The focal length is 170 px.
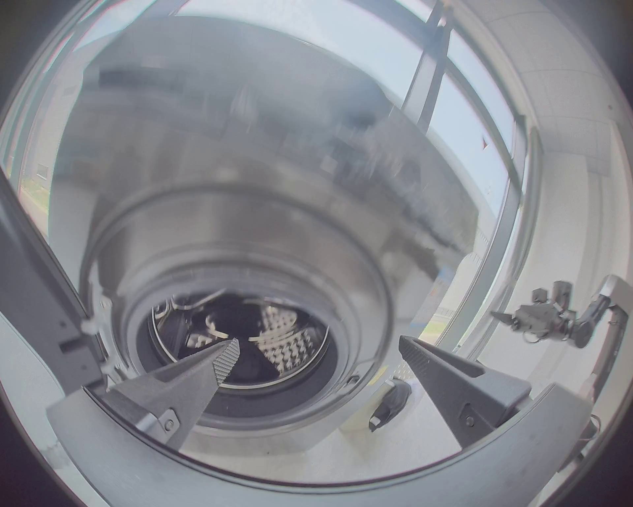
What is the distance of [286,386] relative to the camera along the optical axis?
0.993ft

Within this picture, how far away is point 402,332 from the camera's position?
10.41 inches

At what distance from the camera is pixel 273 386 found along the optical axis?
30.6cm

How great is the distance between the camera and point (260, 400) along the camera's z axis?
0.27 meters

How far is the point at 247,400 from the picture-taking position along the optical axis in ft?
0.87

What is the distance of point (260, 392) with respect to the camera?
0.29m

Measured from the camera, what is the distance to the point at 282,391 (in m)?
0.30
